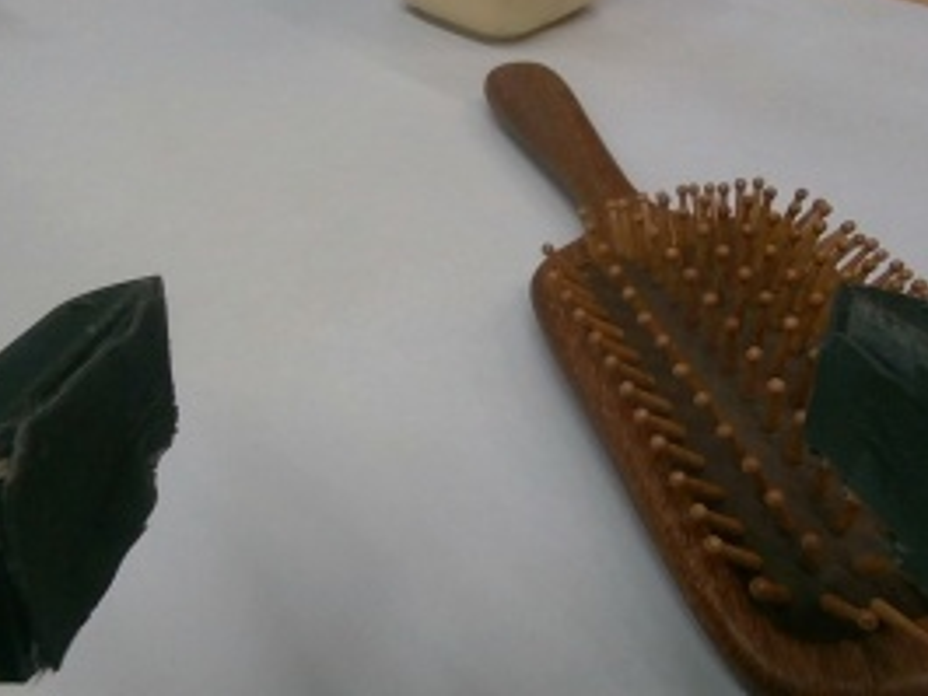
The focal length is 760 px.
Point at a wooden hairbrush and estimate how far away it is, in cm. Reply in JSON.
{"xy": [684, 299], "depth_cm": 18.2}
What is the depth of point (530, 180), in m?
0.267
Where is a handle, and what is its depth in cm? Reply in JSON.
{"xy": [534, 103], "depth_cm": 27.5}
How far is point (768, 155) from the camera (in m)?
0.277
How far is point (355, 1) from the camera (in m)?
0.399
